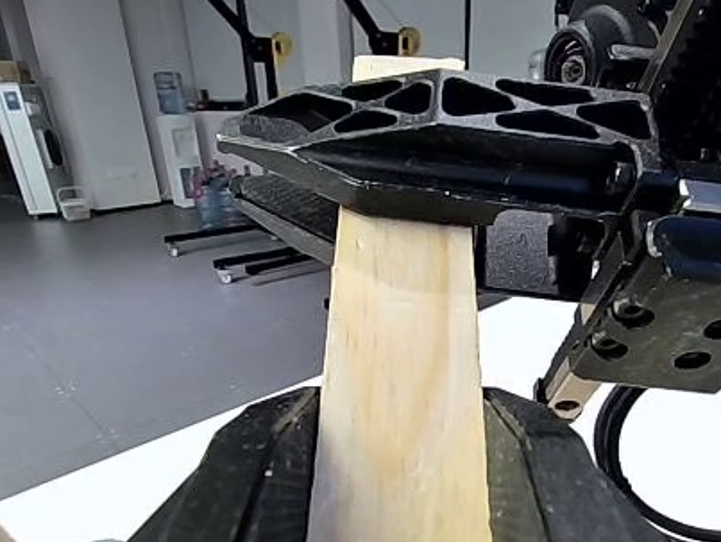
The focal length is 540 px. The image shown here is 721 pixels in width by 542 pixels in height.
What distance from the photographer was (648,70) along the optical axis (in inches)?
4.69

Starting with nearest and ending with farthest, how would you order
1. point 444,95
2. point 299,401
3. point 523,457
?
point 523,457 < point 299,401 < point 444,95

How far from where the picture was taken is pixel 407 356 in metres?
0.097

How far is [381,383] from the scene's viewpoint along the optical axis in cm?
9.5

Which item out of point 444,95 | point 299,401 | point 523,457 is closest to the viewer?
point 523,457

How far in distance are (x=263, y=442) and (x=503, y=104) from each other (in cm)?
8.5

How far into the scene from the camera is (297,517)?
76 millimetres

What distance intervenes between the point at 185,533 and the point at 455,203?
7.7 centimetres

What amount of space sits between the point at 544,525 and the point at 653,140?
0.085 meters

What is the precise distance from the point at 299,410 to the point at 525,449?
0.119ft

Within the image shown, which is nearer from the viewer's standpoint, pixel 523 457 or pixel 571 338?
pixel 523 457

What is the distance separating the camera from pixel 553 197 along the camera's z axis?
108 millimetres

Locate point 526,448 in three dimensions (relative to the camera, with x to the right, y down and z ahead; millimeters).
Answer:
(23, 24, 70)

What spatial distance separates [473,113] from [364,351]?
58 millimetres

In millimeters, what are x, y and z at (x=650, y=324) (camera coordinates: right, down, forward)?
(52, 9, 92)

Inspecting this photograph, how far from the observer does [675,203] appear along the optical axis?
10.0 centimetres

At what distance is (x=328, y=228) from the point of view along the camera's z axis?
129 mm

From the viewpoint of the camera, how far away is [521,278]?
0.133m

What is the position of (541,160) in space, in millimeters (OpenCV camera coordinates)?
(36, -22, 108)

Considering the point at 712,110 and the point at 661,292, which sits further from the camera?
the point at 712,110

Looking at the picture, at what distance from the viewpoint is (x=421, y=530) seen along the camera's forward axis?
81mm

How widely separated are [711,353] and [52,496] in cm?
51.5
